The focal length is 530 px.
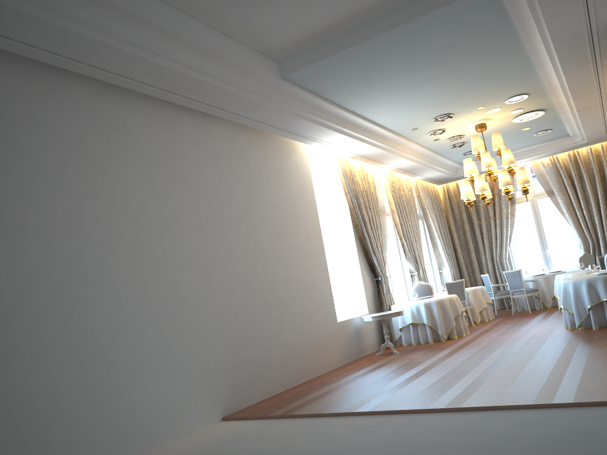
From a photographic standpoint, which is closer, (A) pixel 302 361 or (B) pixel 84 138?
(B) pixel 84 138

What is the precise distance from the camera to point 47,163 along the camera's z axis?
5324mm

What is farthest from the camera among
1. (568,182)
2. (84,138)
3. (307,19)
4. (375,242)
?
(568,182)

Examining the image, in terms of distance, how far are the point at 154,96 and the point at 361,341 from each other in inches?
243

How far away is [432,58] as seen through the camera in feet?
24.5

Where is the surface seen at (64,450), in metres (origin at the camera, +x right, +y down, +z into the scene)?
(-2.19, 2.05, 4.83)

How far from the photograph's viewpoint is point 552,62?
25.9 ft

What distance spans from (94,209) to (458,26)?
493 cm

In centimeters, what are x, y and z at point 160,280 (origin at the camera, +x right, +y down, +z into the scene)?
(-170, 63, 625)

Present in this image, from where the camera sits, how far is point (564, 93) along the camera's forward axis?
9.54m

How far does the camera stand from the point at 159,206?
6506 mm

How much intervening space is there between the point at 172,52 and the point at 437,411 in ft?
15.4

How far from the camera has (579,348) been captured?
7.08 meters

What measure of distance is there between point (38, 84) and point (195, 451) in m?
4.10

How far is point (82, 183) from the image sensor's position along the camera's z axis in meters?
5.63

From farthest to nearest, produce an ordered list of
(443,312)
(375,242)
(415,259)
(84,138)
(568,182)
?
1. (568,182)
2. (415,259)
3. (375,242)
4. (443,312)
5. (84,138)

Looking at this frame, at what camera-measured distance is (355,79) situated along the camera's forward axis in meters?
7.74

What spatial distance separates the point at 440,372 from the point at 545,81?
5464 mm

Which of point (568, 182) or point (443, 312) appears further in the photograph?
point (568, 182)

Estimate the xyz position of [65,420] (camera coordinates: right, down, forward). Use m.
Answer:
(-2.22, 1.80, 4.90)

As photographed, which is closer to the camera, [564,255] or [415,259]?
[415,259]

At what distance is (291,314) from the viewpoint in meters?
8.43

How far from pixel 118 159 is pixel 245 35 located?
7.01ft
